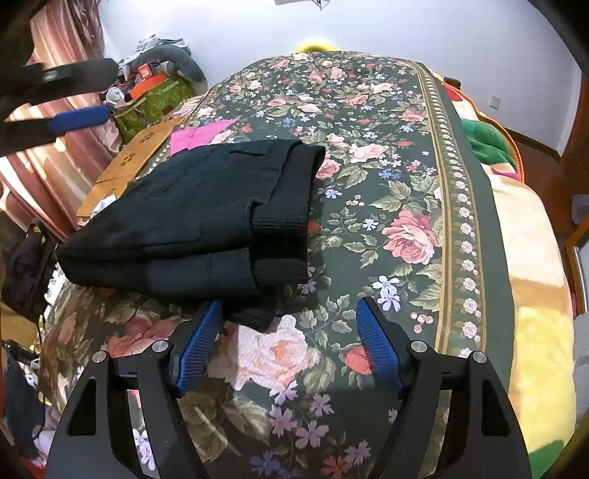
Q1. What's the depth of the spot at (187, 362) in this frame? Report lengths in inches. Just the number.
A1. 2.7

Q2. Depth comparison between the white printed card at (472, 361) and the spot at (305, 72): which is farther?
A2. White printed card not found.

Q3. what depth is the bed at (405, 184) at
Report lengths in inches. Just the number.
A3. 8.3

